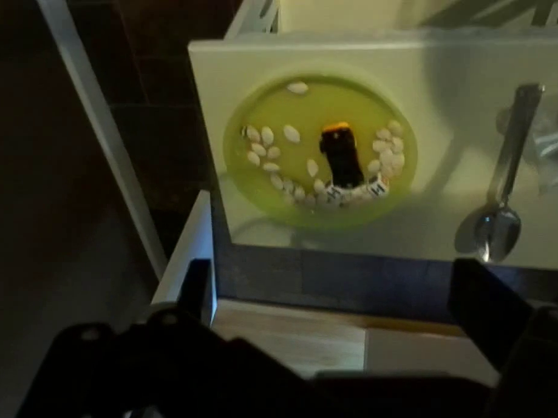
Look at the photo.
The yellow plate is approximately 18.7 cm in width.
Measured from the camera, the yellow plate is 39.6 cm away.
